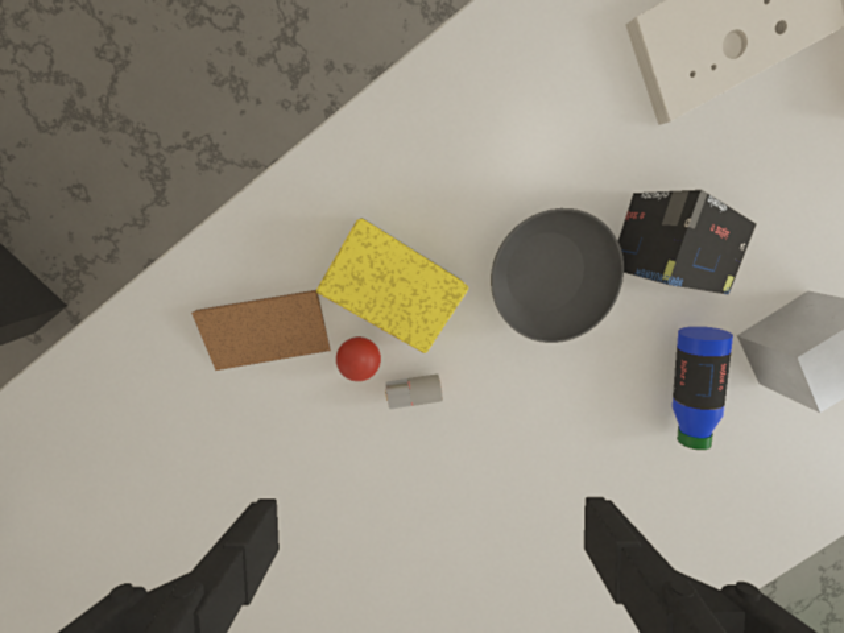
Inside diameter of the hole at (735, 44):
0.8 inches
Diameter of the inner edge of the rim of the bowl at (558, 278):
4.4 inches
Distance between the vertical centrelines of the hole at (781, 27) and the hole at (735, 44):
1.5 inches
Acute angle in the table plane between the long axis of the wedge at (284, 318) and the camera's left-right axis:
9 degrees
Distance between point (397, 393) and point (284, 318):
4.7 inches
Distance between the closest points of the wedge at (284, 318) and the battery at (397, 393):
2.3 inches
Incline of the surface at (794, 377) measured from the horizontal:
90 degrees
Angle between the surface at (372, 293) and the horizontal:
0 degrees
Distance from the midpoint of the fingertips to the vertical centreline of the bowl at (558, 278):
5.5 inches
